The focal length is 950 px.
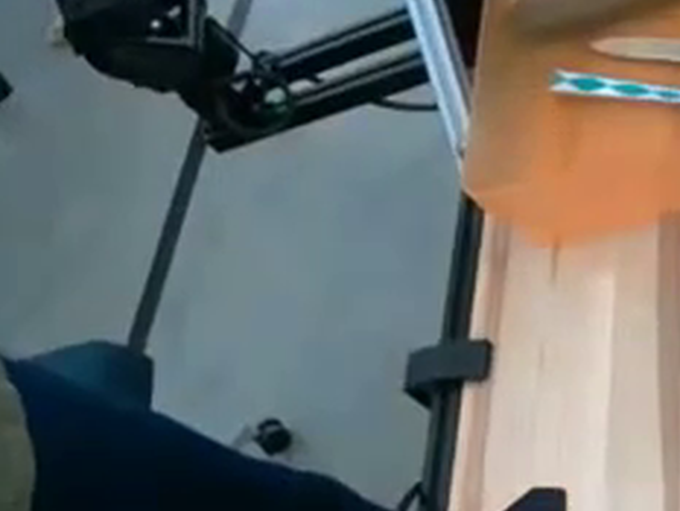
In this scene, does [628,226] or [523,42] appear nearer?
[628,226]

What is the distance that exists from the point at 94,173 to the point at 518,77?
2578mm

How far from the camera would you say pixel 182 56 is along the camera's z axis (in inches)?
31.86

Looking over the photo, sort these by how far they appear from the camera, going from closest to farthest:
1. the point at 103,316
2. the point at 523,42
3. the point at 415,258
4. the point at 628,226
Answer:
1. the point at 628,226
2. the point at 523,42
3. the point at 415,258
4. the point at 103,316

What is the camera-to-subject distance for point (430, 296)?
1966 millimetres

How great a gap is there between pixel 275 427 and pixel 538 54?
4.679ft

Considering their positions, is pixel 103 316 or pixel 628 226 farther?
pixel 103 316

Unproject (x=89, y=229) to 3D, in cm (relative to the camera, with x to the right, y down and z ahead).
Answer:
(-67.6, -6.3, 292.9)

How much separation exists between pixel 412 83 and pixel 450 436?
1.056 ft

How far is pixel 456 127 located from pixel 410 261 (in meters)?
1.433

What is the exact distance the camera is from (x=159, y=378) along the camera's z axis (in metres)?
2.372

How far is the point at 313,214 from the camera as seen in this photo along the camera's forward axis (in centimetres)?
236.5

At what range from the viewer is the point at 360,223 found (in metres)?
2.236

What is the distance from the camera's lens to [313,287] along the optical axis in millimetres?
2205

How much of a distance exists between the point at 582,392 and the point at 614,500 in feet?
0.235

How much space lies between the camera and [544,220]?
22.60 inches

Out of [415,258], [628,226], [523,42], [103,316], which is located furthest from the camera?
[103,316]

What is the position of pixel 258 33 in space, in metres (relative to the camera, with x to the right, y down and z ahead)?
(-0.223, -0.668, 3.110)

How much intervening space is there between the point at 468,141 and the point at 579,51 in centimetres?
13.0

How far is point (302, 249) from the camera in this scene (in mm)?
2316

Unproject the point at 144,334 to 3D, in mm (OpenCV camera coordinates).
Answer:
(-461, 201, 2506)

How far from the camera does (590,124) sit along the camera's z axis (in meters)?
0.622
